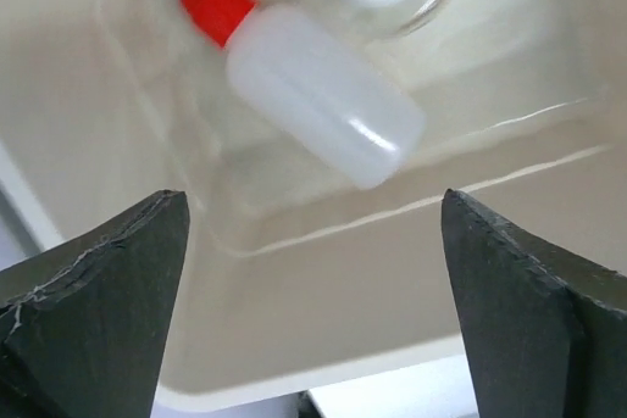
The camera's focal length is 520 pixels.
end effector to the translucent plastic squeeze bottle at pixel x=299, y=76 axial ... 142 mm
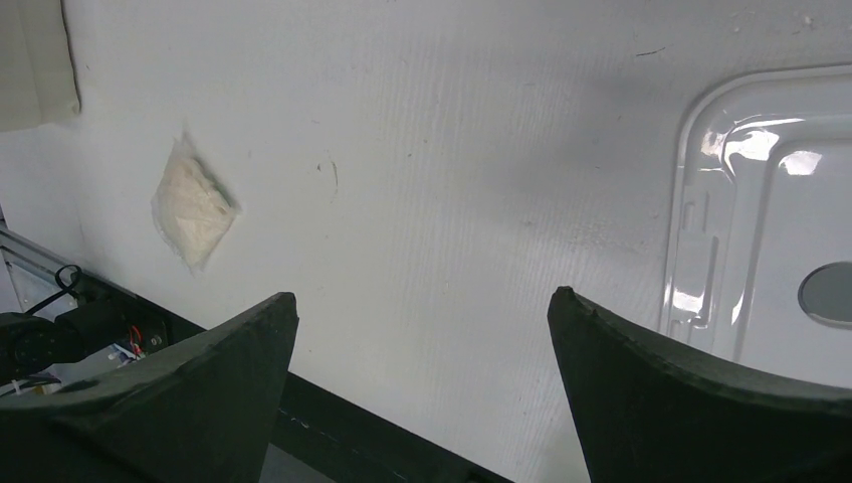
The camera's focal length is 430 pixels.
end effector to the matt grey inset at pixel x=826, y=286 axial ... 40 mm
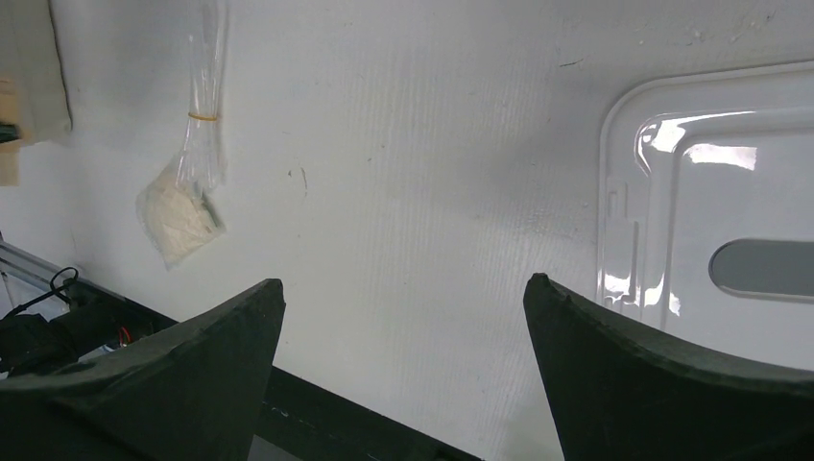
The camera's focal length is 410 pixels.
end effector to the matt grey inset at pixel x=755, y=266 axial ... 51 mm
